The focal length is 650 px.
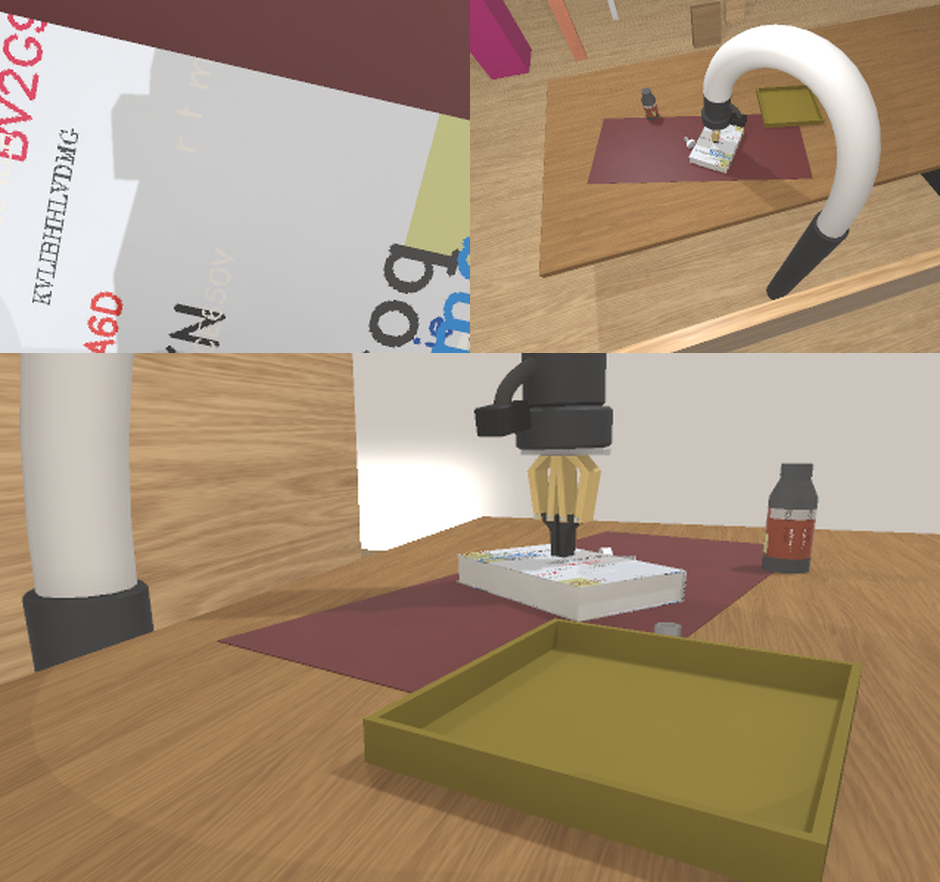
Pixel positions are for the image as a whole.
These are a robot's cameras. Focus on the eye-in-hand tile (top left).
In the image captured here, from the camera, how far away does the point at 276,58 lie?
13.5 centimetres

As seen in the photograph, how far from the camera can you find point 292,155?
0.363 feet

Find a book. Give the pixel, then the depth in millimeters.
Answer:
(213,256), 114 millimeters

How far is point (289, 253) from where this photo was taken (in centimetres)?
11.3

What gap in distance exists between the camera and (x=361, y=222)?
111 millimetres

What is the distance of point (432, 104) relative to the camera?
13.4cm
